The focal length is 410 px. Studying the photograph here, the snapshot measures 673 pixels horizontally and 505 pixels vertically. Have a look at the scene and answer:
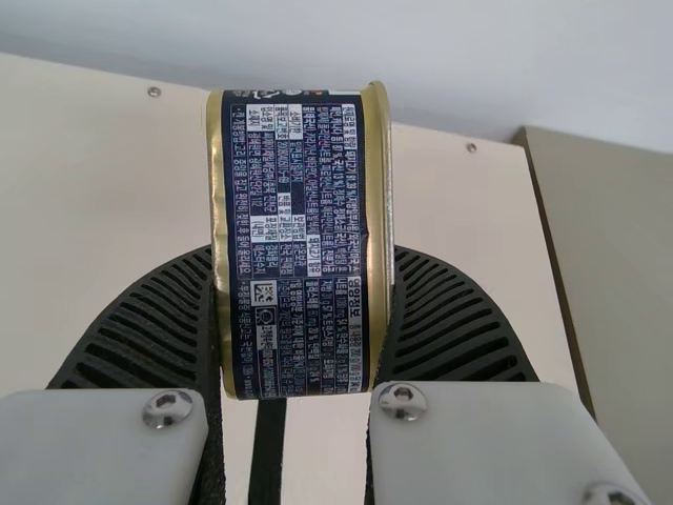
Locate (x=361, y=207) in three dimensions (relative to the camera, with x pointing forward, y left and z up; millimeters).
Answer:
(102, -6, 11)

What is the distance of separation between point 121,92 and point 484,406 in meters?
0.519

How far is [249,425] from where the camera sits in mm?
349

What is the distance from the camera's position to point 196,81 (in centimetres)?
53.5

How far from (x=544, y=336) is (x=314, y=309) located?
17.06 inches

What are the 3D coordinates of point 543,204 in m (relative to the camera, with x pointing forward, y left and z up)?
(0.545, -0.273, 0.063)

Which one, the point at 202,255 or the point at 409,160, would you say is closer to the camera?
the point at 202,255

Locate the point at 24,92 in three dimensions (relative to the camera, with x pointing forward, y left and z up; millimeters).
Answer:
(433, 331, 169)

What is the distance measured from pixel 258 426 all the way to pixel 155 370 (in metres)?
0.305

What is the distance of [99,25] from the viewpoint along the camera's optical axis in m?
0.473

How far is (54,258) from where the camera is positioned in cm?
37.1

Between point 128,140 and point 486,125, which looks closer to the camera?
point 128,140

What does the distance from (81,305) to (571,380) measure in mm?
496

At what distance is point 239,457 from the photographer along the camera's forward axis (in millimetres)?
338

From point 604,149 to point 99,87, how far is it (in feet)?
2.269

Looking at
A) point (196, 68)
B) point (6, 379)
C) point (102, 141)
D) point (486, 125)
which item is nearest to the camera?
point (6, 379)

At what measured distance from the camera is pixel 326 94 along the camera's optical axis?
102 millimetres

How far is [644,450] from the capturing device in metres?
0.438

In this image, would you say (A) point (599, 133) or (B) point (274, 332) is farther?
(A) point (599, 133)

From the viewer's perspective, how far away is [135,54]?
50.4cm

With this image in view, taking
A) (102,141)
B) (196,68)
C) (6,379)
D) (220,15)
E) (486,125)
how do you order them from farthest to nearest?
(486,125), (196,68), (220,15), (102,141), (6,379)

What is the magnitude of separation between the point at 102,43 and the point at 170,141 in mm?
172

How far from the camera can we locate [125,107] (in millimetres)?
452
